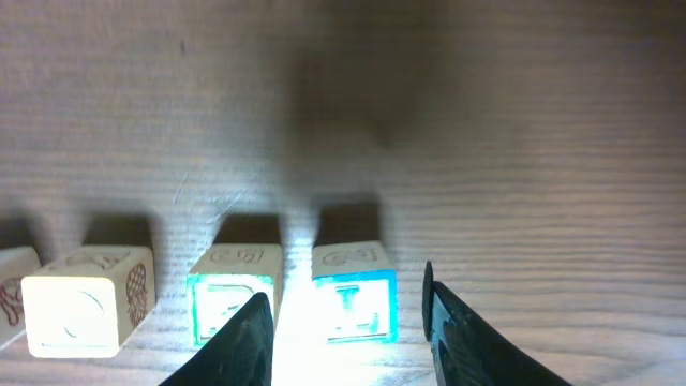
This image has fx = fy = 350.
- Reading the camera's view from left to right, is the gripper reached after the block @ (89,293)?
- yes
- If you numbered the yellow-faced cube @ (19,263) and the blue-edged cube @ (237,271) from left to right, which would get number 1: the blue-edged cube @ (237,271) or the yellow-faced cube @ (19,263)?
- the yellow-faced cube
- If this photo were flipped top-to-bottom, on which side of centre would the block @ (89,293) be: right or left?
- left
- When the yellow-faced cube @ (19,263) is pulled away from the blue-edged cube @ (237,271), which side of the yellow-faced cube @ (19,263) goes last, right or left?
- right
